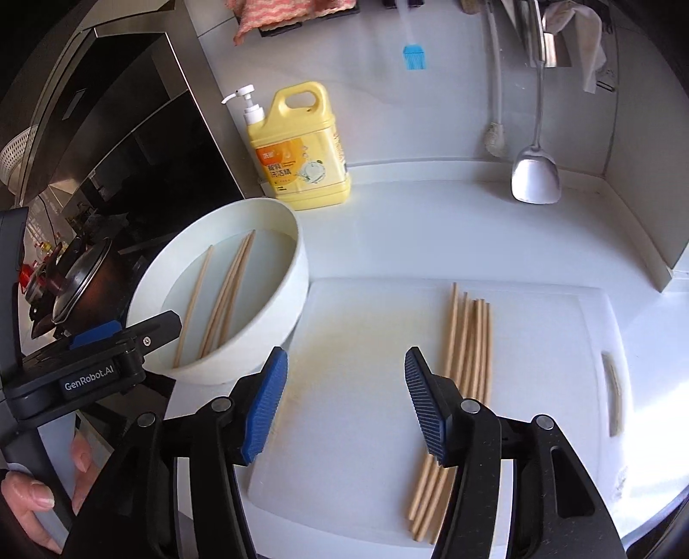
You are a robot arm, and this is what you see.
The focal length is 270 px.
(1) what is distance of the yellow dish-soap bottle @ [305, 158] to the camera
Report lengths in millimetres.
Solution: About 370 mm.
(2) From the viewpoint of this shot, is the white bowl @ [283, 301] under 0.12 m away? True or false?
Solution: false
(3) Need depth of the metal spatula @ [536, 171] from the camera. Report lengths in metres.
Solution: Its depth is about 0.30 m.
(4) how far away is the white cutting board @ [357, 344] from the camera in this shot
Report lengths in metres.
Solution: It's about 0.27 m away.
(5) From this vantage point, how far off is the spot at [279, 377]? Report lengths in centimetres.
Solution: Close to 11 cm.
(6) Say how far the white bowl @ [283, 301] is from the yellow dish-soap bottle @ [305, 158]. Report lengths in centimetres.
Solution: Roughly 25 cm.
